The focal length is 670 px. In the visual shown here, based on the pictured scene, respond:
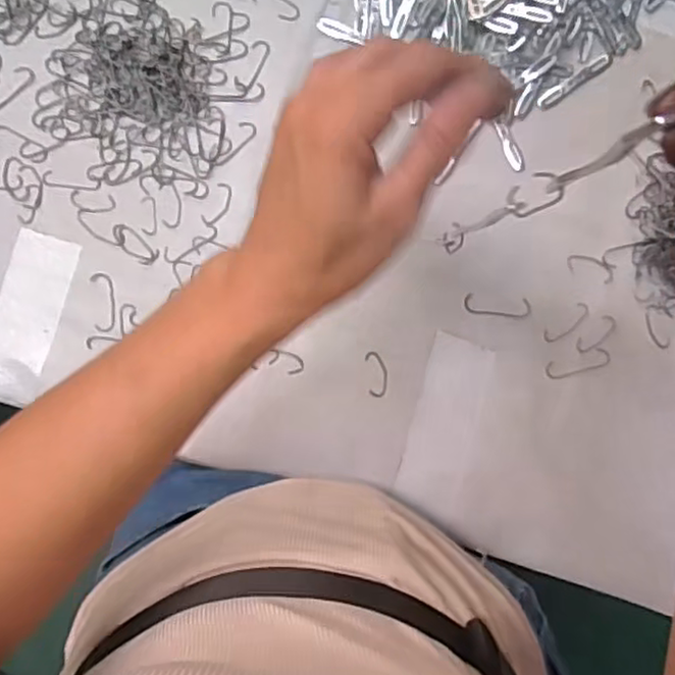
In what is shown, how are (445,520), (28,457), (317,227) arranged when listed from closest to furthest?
(317,227)
(28,457)
(445,520)

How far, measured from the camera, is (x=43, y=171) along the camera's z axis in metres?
0.491

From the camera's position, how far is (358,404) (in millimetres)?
481

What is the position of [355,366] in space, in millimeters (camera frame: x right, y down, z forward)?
(13, 21, 482)

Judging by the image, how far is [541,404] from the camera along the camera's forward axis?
0.480 m

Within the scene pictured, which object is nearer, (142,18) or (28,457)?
(28,457)

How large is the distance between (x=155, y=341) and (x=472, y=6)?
0.373m

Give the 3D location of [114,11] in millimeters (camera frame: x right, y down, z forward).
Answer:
(-167, -244, 498)

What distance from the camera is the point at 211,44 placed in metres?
0.496

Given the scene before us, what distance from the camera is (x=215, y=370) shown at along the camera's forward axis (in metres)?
0.261

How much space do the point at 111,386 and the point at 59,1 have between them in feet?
1.235

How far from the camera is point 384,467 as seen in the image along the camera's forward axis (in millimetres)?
477

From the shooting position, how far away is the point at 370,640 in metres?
0.288

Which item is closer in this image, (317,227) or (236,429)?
(317,227)

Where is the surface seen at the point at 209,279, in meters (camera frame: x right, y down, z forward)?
(-0.051, -0.023, 0.268)

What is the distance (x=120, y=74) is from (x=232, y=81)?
0.268 feet

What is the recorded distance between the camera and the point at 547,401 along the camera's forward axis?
1.576 feet

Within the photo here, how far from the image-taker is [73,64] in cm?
49.3

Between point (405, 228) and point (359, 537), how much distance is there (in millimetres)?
196

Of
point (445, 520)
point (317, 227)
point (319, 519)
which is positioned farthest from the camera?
point (445, 520)

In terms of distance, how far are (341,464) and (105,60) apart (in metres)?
0.342

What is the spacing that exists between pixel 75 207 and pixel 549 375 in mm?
365

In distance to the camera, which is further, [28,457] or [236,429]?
[236,429]
